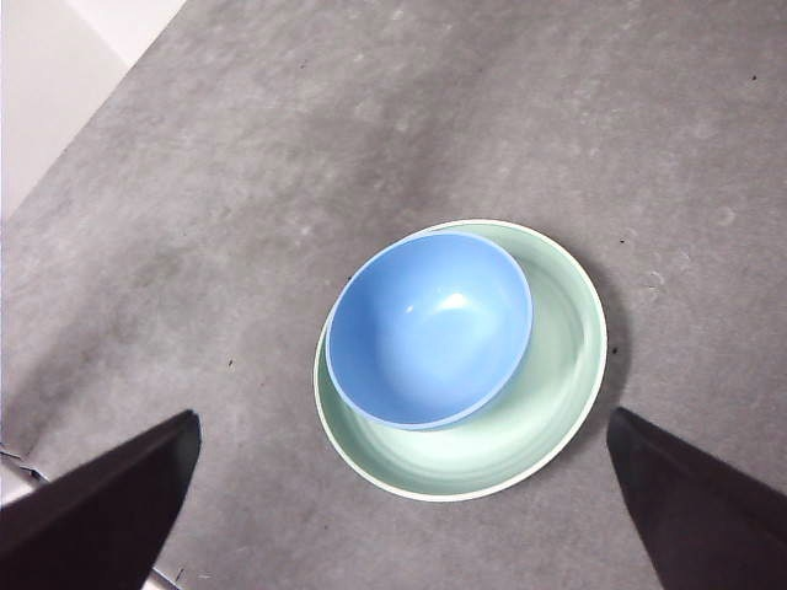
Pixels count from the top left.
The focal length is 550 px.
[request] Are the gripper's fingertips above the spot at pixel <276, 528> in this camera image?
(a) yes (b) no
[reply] (a)
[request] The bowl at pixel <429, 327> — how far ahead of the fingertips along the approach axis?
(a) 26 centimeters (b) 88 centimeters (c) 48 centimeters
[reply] (a)
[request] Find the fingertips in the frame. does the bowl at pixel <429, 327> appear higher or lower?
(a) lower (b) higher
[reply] (b)
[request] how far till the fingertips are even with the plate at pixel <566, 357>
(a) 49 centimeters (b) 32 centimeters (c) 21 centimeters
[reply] (c)
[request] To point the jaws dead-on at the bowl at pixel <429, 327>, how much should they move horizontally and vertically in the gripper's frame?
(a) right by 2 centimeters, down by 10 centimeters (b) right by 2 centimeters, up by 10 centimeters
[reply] (a)
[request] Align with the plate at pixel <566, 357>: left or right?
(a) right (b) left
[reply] (a)
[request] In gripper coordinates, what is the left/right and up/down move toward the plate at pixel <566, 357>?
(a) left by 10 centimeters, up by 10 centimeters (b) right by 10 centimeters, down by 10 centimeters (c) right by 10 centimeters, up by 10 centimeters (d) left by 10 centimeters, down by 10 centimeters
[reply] (b)
